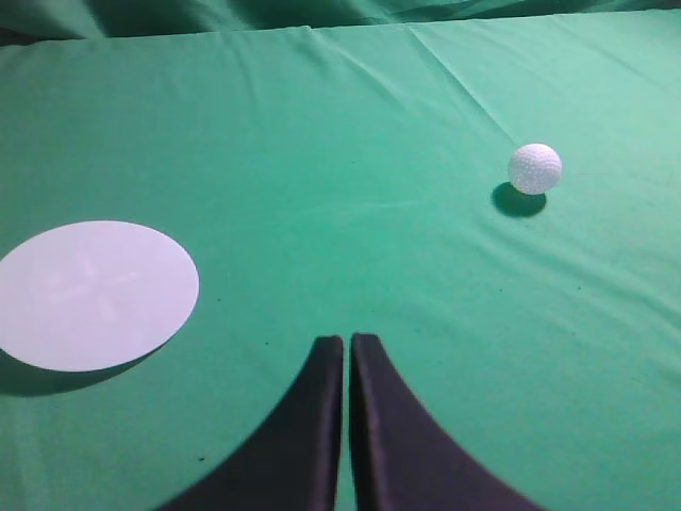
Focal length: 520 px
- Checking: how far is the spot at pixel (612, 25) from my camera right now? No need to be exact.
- 734 millimetres
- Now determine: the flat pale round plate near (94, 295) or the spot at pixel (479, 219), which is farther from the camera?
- The spot at pixel (479, 219)
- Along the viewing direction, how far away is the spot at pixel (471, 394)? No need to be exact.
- 285 millimetres
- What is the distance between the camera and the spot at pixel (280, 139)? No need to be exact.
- 468 millimetres
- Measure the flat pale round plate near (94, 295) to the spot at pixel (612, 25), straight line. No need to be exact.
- 748 millimetres
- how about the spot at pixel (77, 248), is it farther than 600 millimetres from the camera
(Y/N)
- N
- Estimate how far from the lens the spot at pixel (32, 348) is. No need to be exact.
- 282 millimetres
